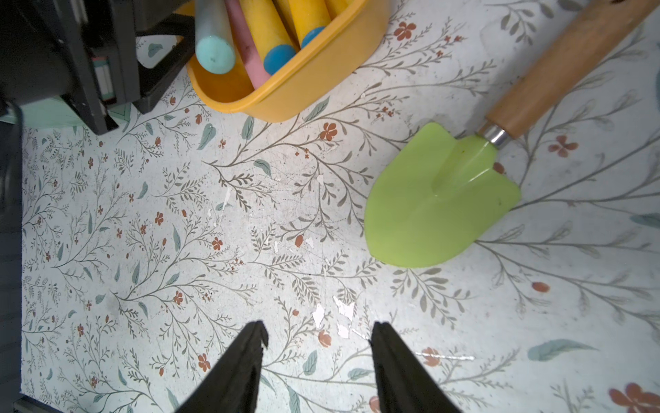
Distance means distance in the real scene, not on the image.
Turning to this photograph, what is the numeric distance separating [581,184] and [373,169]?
124 mm

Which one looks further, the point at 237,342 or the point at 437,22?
the point at 437,22

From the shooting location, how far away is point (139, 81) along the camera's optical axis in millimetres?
174

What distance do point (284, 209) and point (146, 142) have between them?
0.787ft

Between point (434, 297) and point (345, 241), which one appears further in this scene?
point (345, 241)

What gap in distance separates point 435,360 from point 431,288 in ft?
0.156

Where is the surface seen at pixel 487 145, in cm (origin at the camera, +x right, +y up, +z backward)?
(10.6, 3.4, -14.6)

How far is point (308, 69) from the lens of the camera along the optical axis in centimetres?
15.5

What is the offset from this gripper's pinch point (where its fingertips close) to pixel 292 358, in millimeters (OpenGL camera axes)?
(-26, -83, -118)

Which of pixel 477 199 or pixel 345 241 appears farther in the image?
pixel 345 241

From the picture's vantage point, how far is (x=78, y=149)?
39.9cm

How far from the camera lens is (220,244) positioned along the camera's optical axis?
0.836 ft

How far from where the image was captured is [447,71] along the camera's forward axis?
0.552 feet

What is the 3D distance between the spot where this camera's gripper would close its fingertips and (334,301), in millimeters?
107

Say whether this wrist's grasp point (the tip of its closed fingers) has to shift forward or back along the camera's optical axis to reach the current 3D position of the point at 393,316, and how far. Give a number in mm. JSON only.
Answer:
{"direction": "forward", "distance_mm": 83}

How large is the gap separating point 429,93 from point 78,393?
24.57 inches

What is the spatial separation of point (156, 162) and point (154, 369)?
0.808ft

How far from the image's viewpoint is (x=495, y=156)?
0.490ft

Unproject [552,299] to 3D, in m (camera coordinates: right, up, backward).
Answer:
(0.142, -0.055, -0.141)

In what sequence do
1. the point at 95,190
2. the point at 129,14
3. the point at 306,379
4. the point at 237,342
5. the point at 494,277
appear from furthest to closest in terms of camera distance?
the point at 95,190
the point at 306,379
the point at 494,277
the point at 129,14
the point at 237,342

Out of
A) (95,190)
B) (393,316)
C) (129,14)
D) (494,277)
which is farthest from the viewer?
(95,190)

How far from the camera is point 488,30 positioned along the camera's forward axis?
0.520 ft

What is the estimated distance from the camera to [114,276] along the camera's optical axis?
34.0cm

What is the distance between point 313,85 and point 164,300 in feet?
0.974

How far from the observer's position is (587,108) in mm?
137

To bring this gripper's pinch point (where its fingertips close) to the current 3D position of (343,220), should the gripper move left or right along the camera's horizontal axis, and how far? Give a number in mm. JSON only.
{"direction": "right", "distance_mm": 20}

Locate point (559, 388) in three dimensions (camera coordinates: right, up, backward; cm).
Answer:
(14.3, -10.3, -13.8)
